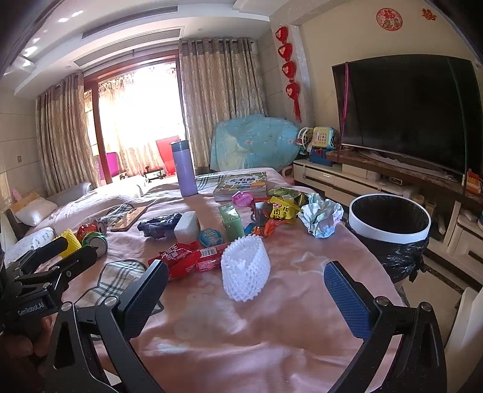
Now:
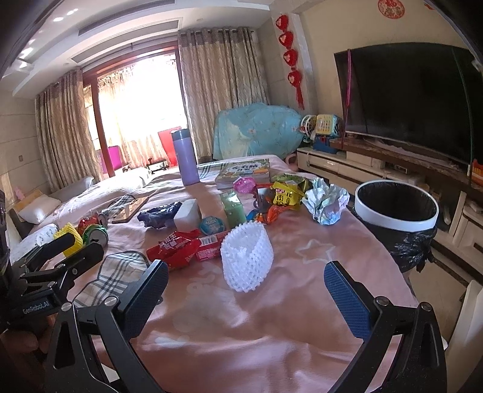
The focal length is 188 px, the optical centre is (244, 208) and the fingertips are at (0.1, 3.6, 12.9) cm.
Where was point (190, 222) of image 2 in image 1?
[190, 233]
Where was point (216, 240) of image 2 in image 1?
[216, 252]
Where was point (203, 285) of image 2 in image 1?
[202, 295]
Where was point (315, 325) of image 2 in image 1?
[309, 332]
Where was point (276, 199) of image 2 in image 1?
[273, 213]
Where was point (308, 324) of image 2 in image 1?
[302, 331]
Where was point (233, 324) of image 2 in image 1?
[232, 332]
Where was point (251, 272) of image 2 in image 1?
[250, 283]
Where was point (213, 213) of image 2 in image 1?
[211, 225]
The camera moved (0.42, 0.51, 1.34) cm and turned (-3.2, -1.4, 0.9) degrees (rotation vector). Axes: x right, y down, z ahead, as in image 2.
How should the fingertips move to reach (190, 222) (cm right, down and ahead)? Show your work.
In image 1: (190, 233)
Lens distortion: small
Without the rotation = (190, 233) rotated by (3.2, 1.4, -0.9) degrees = (196, 223)
Disparity in x = 196 - 190 = 6 px, too small to triangulate
Estimated depth ≈ 33.3 cm
Right of the camera ≈ -9.9 cm
Down from the camera ≈ 2.5 cm
Offset = (right, down, depth) - fingertips = (-9.9, 2.5, 33.3) - (0.1, 3.6, 12.9) = (-10.0, -1.1, 20.4) cm
If I closed now, would that point be between the fingertips? no
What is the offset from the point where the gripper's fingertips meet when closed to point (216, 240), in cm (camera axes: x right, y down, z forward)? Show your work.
In image 1: (216, 252)
Lens distortion: small
Without the rotation = (216, 252) rotated by (3.2, 1.4, -0.9) degrees = (222, 241)
Disparity in x = 222 - 216 = 6 px, too small to triangulate
Estimated depth ≈ 27.8 cm
Right of the camera = (x - centre x) × depth / focal length = (216 - 244) × 27.8 / 188 = -4.1 cm
Down from the camera = (y - centre y) × depth / focal length = (240 - 208) × 27.8 / 188 = 4.7 cm
Offset = (right, down, depth) - fingertips = (-4.1, 4.7, 27.8) - (0.1, 3.6, 12.9) = (-4.2, 1.1, 14.9) cm
If I closed now, would that point be between the fingertips? no
